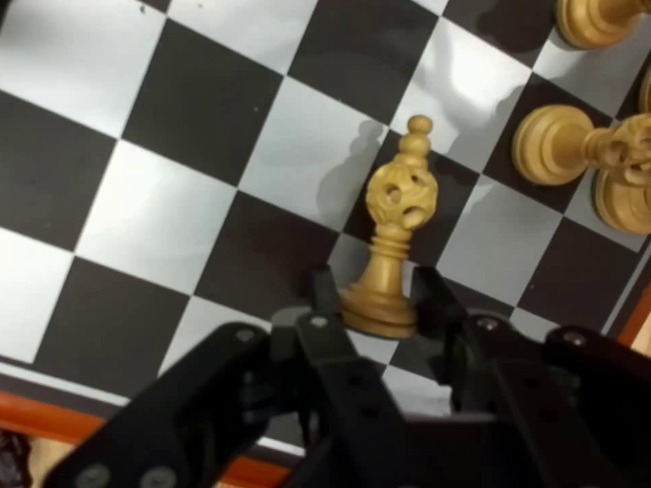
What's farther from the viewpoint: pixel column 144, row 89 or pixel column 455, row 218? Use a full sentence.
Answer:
Measured from the camera, the farther of pixel column 144, row 89 and pixel column 455, row 218 is pixel column 455, row 218.
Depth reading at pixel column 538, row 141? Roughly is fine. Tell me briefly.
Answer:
The depth of pixel column 538, row 141 is 0.18 m.
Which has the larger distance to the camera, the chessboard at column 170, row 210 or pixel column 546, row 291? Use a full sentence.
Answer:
For the chessboard at column 170, row 210 versus pixel column 546, row 291, the deeper object is pixel column 546, row 291.
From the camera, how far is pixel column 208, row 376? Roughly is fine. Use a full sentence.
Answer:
From the viewpoint of this photo, pixel column 208, row 376 is 0.10 m away.
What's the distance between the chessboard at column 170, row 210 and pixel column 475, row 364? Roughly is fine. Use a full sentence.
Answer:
Measured in 3D, the distance from the chessboard at column 170, row 210 to pixel column 475, row 364 is 0.10 m.
